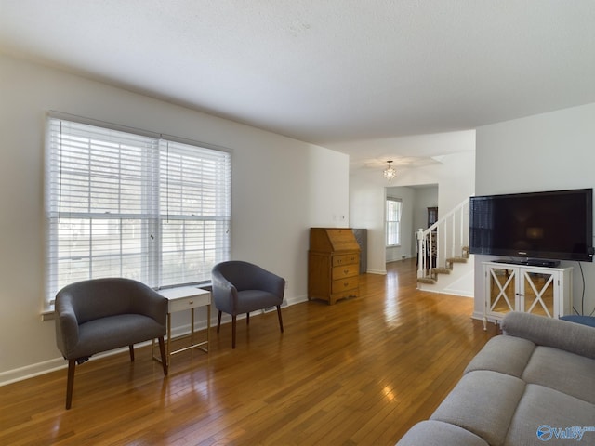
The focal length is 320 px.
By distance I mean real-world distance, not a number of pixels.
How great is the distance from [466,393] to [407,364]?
149 centimetres

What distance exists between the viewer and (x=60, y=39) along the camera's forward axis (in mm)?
2244

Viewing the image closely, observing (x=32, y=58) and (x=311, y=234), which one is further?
(x=311, y=234)

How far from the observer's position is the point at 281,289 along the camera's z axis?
3.65 m

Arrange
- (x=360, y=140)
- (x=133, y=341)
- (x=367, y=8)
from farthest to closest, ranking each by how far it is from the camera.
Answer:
(x=360, y=140)
(x=133, y=341)
(x=367, y=8)

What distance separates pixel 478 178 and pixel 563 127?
0.99 metres

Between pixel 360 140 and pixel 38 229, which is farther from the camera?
pixel 360 140

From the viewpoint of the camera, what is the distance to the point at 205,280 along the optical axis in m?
3.79

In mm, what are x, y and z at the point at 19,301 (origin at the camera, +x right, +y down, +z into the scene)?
(-2245, 636, 2553)

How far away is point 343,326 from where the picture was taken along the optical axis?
386 centimetres

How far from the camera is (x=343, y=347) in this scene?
321 centimetres

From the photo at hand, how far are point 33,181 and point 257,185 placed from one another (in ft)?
7.88

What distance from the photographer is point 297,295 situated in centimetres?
502

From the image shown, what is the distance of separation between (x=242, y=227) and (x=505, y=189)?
11.1 ft

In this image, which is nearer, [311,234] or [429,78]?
[429,78]

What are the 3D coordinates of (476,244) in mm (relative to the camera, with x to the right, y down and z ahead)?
(2289, 279, 4035)

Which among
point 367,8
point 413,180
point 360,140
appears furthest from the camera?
point 413,180

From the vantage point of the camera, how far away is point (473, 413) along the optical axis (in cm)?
126

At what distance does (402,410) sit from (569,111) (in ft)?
12.0

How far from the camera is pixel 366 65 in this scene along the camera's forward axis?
101 inches

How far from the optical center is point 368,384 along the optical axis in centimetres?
247

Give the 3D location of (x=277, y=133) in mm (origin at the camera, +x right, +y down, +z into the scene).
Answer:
(-293, -1315, 4625)

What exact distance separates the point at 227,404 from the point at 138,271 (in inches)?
66.9
